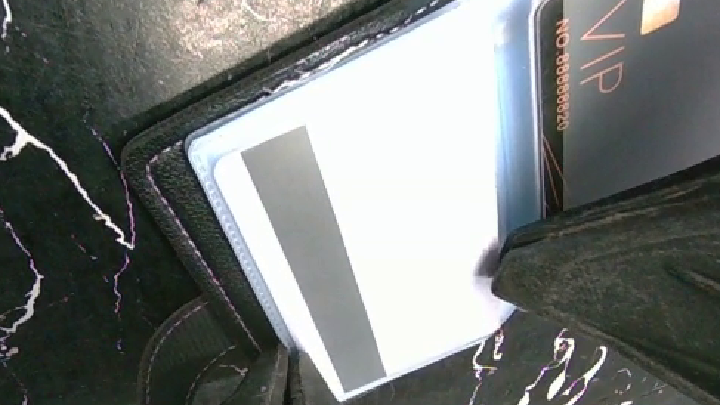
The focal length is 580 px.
Along the tool axis, the thin credit card at (651,52) sits beyond the tool tip by 3.4 centimeters.
In the photo, the thin credit card at (651,52) is found to the right of the gripper.
